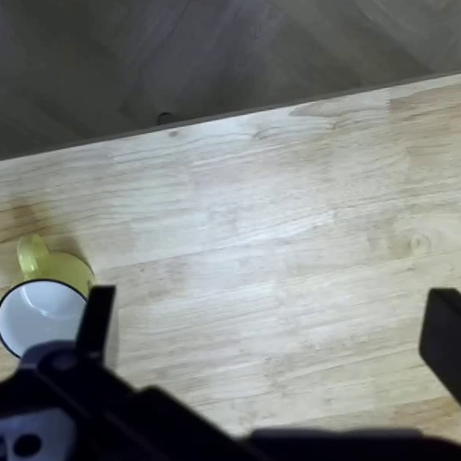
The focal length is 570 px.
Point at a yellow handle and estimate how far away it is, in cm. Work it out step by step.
Location: (30, 248)
Edges: (28, 235), (38, 276)
Size in the image = sqrt((38 - 28)**2 + (276 - 235)**2) = 42 px
True size ~ 4.1 cm
Distance from the camera = focal length * true size / size in the image = 570 * 4.1 / 42 = 55.6 cm
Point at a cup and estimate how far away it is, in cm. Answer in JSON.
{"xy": [41, 306], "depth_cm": 62.2}
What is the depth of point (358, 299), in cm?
65.4
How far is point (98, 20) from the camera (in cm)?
118.7
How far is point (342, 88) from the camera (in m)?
1.262
